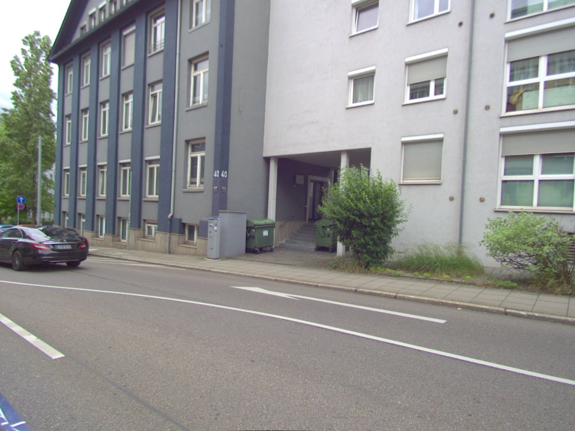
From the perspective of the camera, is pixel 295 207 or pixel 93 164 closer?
pixel 295 207

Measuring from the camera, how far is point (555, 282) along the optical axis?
8010 mm

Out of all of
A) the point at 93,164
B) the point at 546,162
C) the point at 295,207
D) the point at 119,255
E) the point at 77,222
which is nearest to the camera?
the point at 546,162

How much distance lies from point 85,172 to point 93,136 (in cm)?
292

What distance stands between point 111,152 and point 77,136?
563 cm

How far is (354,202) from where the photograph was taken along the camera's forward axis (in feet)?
35.2

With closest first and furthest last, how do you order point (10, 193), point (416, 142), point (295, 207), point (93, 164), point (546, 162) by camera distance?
point (546, 162) → point (416, 142) → point (295, 207) → point (93, 164) → point (10, 193)

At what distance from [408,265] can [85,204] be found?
71.0ft

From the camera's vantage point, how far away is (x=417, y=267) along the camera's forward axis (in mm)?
10411

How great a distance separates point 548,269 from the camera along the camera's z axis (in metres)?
8.31

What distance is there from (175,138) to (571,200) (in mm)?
15226

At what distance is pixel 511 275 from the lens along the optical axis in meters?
9.66

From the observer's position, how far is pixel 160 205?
1771 cm

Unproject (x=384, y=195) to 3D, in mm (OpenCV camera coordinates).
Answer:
(2797, -565, 10485)

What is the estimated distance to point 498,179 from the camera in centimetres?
1102

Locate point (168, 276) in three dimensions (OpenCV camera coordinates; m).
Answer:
(-3.52, 1.77, 10.48)

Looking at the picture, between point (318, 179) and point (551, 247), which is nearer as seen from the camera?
point (551, 247)

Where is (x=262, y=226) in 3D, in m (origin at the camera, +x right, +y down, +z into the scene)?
(-1.09, 0.44, 15.34)

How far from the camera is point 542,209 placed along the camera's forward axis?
1026 cm

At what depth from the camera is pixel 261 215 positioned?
56.1 feet

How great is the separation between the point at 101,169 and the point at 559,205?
23550 millimetres

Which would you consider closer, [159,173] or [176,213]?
[176,213]

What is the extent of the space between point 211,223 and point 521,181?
10.5 m
